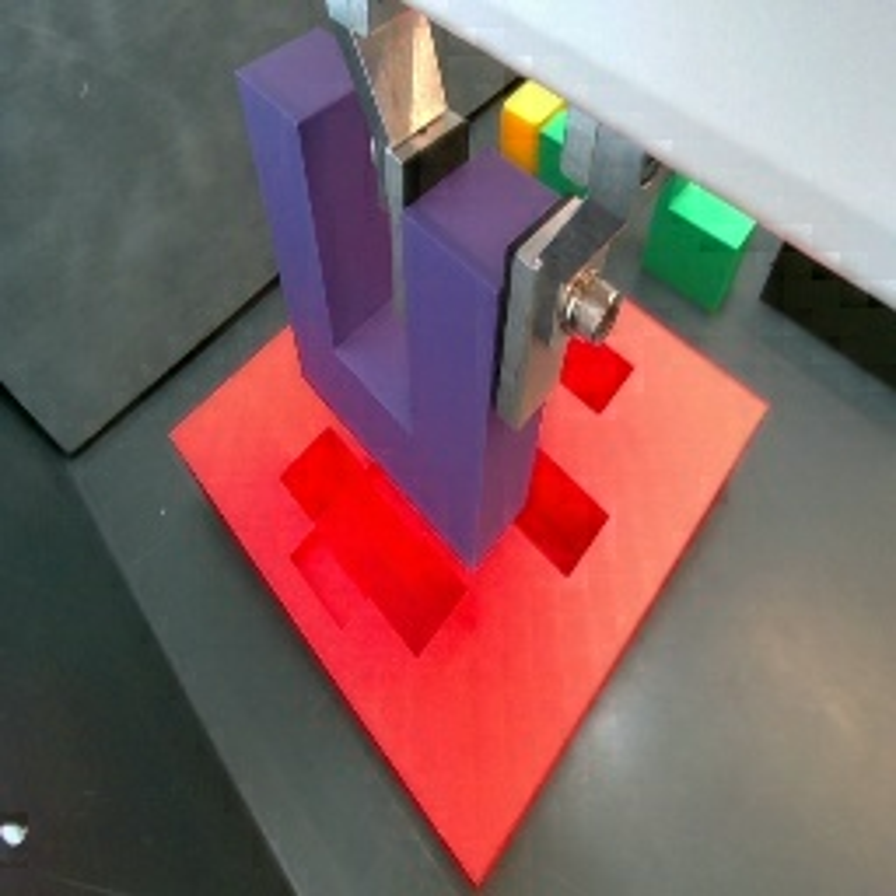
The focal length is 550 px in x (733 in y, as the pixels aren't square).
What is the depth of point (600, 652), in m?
0.24
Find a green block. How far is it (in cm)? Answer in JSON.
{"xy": [698, 239], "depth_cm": 36.8}
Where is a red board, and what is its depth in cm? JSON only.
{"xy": [470, 687], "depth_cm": 23.4}
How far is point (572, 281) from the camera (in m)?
0.11
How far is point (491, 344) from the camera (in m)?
0.13
